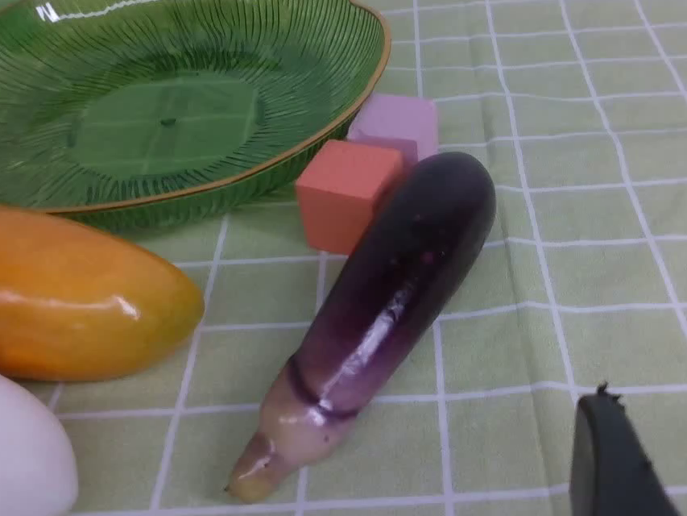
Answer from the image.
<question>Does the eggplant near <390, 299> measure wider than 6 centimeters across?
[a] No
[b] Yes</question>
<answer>a</answer>
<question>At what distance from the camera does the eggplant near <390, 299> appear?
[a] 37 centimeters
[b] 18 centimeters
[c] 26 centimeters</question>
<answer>c</answer>
